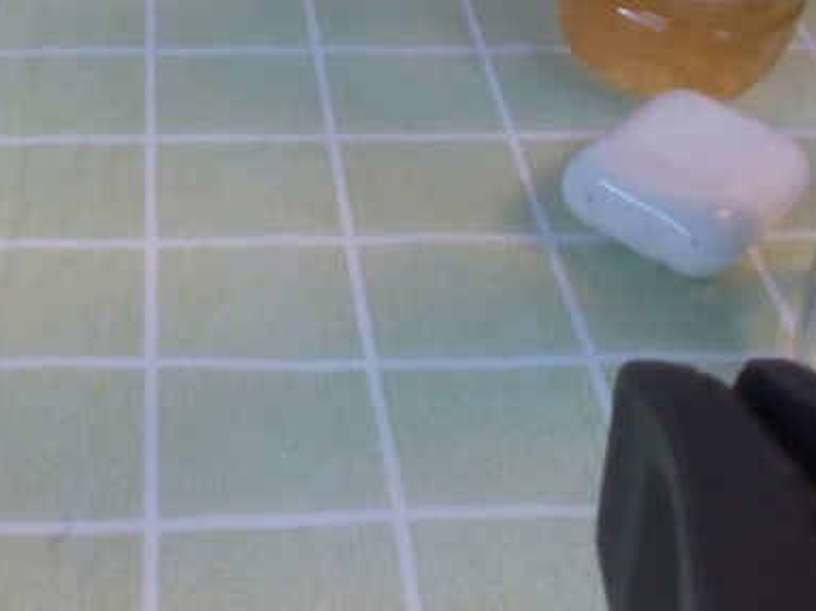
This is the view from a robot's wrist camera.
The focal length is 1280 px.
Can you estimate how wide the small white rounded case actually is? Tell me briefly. About 1.6in across.
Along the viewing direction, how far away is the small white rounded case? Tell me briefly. Around 11.8in.
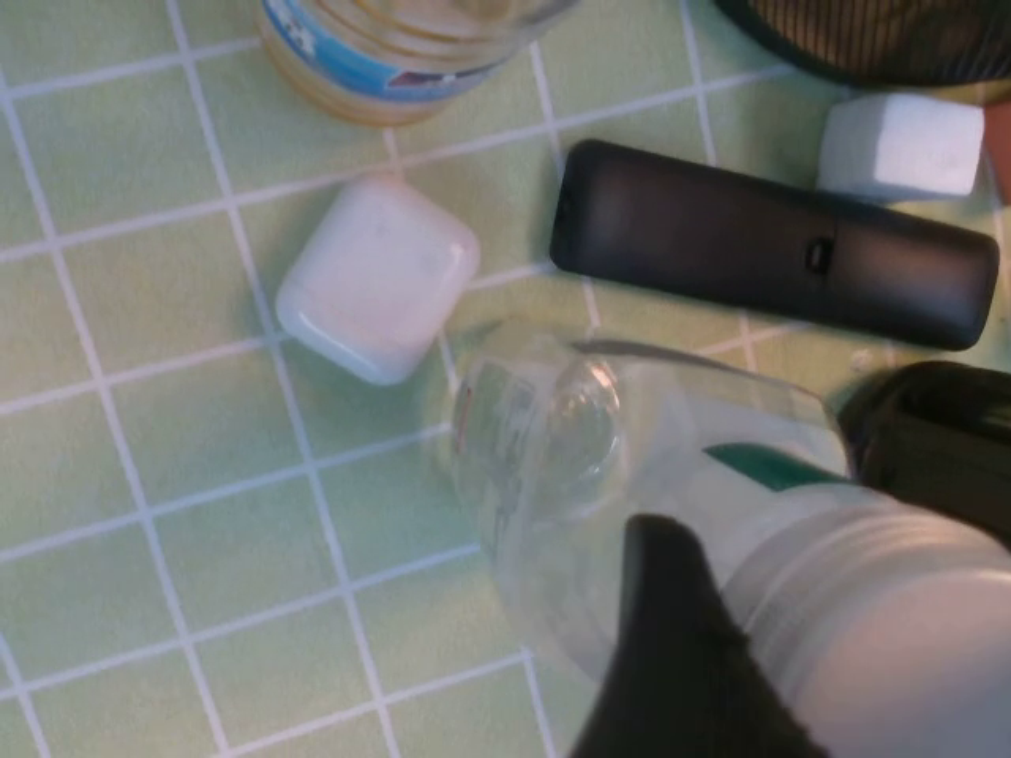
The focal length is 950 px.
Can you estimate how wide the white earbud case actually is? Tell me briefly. About 1.7in across.
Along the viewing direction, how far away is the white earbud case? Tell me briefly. Around 10.3in.
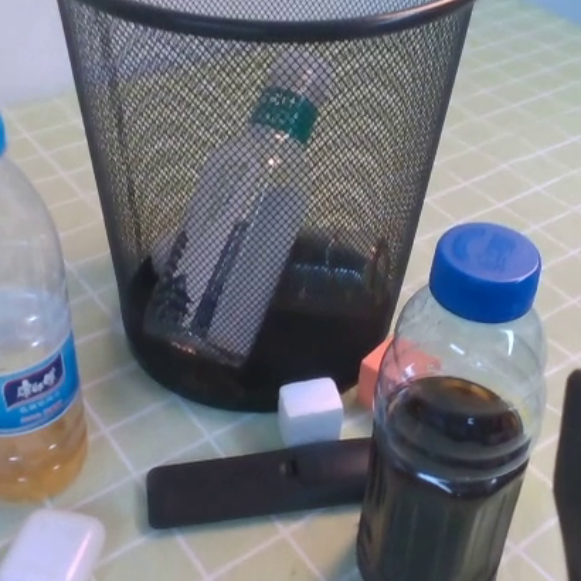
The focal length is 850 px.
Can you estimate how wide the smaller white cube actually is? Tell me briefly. About 1.4in across.
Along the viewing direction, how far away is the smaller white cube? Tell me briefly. Around 19.1in.
